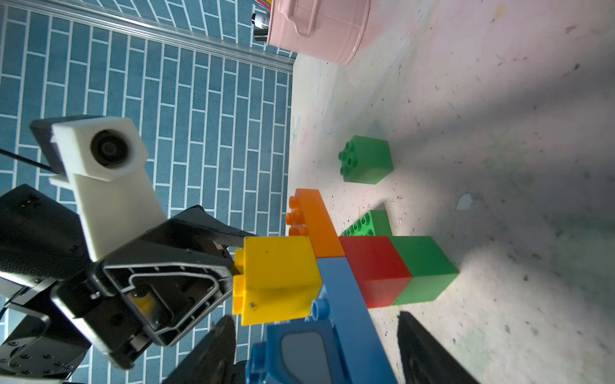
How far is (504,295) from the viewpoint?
4.62 inches

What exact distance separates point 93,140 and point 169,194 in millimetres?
615

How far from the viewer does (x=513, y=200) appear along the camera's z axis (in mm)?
116

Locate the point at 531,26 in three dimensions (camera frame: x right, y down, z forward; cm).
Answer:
(11.6, -8.5, 11.4)

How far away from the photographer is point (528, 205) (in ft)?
0.36

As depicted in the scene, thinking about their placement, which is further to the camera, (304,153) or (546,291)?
(304,153)

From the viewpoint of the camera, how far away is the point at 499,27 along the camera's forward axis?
0.13 meters

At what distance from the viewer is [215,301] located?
0.13m

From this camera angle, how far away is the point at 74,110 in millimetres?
591

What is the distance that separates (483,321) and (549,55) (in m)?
0.14

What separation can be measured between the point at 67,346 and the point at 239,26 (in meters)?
0.74

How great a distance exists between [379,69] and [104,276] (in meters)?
0.29

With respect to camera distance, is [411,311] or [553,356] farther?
[411,311]

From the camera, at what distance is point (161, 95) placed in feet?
2.14

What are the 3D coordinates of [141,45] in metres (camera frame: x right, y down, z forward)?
(-0.499, -0.423, 0.637)

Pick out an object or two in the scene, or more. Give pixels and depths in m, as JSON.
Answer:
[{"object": "yellow square brick", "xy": [275, 275], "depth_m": 0.107}, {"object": "blue oblong brick", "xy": [343, 299], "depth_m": 0.103}]

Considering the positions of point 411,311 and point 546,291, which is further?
point 411,311

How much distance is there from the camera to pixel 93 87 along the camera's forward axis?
60.2cm
